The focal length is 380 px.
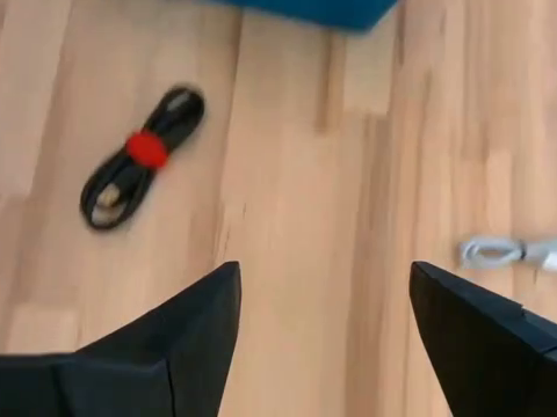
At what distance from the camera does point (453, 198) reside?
323mm

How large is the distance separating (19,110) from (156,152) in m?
0.118

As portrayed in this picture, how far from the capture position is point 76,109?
0.303 m

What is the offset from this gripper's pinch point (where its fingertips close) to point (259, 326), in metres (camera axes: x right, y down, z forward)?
(-0.031, 0.072, 0.184)

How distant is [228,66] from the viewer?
32.0cm

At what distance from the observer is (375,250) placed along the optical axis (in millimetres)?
310

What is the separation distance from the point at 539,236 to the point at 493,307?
319mm

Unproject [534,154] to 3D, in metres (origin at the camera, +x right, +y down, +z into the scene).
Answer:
(0.239, -0.050, 0.337)

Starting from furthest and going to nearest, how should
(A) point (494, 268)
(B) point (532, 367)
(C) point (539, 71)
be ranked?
(C) point (539, 71)
(A) point (494, 268)
(B) point (532, 367)

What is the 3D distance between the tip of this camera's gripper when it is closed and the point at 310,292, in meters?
0.198

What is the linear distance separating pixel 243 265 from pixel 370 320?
11.2 cm

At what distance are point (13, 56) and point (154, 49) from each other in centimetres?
10.7

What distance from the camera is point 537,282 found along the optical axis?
0.321 metres

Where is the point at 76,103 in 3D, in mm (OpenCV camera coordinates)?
(-159, -83, 304)

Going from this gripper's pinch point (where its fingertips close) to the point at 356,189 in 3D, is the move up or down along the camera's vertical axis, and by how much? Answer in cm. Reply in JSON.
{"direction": "up", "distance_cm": 3.5}

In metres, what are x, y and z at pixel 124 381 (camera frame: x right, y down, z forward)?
(-0.018, 0.021, 0.046)

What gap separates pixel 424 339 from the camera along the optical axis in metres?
0.096

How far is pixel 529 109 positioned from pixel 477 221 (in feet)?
0.411

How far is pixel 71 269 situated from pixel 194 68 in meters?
0.184

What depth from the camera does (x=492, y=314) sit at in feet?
0.229

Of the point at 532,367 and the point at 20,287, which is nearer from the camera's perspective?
the point at 532,367

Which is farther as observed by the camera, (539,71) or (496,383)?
(539,71)

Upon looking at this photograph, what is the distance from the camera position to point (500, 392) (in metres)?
0.066

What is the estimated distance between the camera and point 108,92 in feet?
1.009

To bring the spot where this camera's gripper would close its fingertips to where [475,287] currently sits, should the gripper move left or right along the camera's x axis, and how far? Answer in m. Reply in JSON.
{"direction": "right", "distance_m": 0.029}

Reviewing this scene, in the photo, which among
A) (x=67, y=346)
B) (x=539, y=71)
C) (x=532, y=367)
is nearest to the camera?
(x=532, y=367)

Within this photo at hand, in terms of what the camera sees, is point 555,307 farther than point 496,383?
Yes
